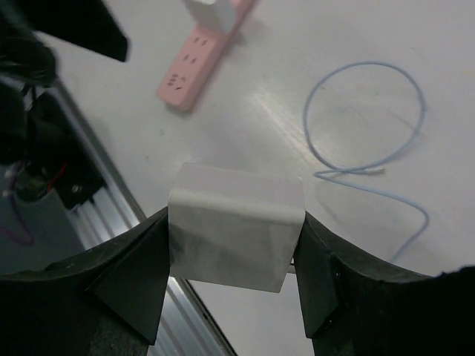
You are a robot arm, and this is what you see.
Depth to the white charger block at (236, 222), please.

About 11.7 centimetres.

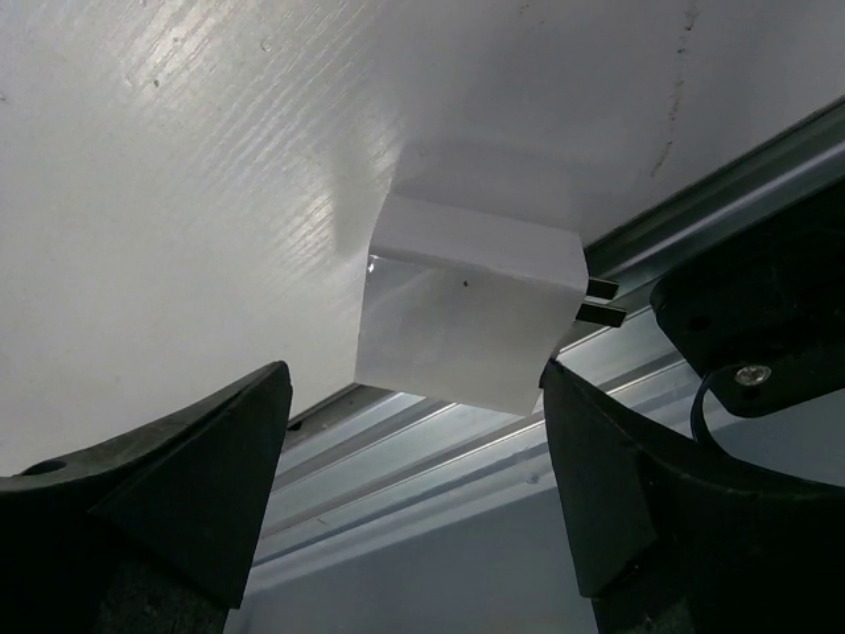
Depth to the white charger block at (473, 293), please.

About 13.2 centimetres.

